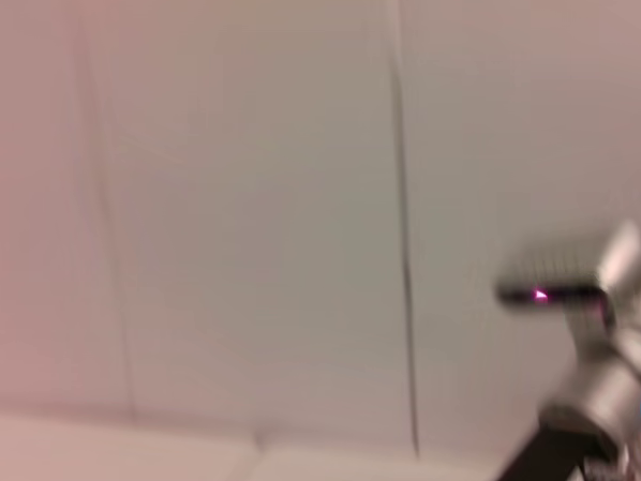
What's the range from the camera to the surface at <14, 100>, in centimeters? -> 85.5 cm.
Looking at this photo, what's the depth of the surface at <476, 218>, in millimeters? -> 729 mm.
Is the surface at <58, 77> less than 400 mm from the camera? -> No.
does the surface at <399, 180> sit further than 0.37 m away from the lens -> Yes.
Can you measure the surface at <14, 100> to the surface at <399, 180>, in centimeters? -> 51.1 cm.
